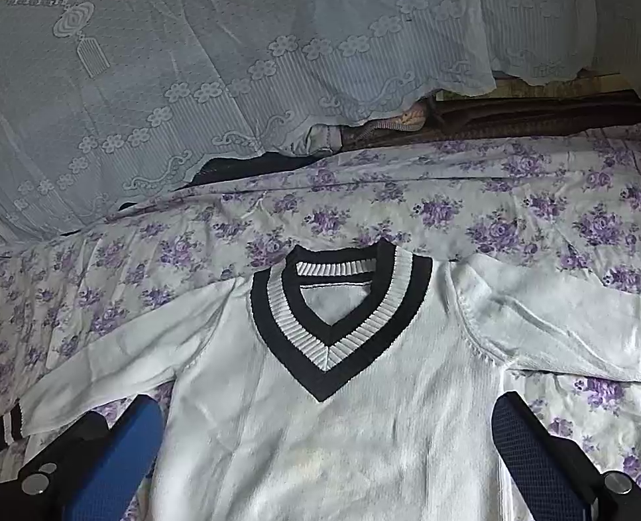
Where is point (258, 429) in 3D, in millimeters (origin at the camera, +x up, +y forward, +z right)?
(-164, 369, -61)

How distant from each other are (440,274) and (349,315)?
0.120 m

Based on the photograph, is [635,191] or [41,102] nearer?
[635,191]

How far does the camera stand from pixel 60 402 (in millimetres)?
438

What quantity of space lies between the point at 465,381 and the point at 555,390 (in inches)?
3.51

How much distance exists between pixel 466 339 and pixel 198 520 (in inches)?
12.49

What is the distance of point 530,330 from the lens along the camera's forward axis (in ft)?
1.244

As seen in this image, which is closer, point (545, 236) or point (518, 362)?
point (518, 362)

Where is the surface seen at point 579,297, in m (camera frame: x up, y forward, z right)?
(-0.038, 0.393, 0.293)

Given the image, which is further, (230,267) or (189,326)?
(230,267)

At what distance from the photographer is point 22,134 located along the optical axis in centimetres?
68.2

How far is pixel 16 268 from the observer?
77.8 cm

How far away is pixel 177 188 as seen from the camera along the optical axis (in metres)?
0.801

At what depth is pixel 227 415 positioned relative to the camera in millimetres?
389

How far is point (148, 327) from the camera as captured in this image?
0.519 meters

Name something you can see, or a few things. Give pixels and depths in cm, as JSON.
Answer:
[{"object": "bedsheet", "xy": [592, 203], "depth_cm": 48.1}]

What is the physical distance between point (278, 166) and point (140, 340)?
16.53 inches

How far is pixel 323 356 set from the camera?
0.420 meters
